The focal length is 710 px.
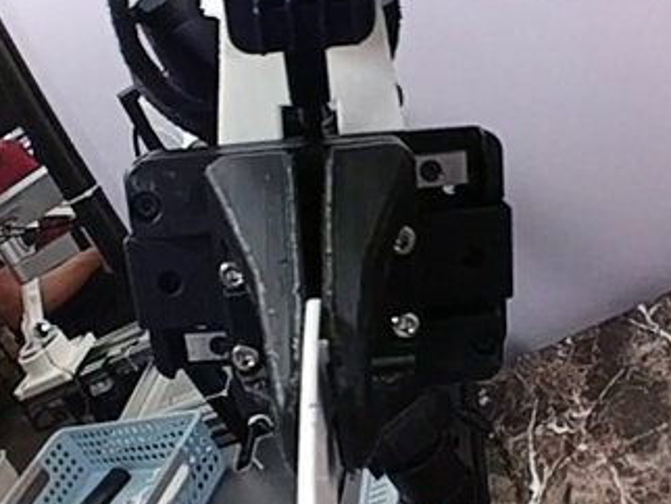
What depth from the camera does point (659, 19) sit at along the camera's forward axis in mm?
616

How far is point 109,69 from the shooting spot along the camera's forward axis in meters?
0.684

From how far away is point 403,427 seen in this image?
1.775ft

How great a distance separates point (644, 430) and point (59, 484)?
2.435 feet

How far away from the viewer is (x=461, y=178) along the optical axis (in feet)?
0.615

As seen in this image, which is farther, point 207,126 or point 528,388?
point 528,388

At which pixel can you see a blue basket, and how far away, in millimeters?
(92, 500), 868 millimeters

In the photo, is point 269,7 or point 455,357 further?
point 455,357

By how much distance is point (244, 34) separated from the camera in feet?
0.538

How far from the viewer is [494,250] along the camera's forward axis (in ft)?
0.620

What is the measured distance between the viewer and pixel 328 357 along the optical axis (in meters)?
0.117

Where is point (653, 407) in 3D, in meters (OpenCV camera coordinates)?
(0.273, 0.140, 0.570)

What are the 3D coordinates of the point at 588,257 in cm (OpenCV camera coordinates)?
(26.9, 0.8, 72.8)

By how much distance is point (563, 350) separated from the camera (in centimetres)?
70.8

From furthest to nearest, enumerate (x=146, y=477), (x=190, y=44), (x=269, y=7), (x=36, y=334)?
(x=36, y=334), (x=146, y=477), (x=190, y=44), (x=269, y=7)

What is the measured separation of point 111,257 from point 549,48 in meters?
0.503

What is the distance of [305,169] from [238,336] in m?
0.044

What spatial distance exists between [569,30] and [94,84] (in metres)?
0.477
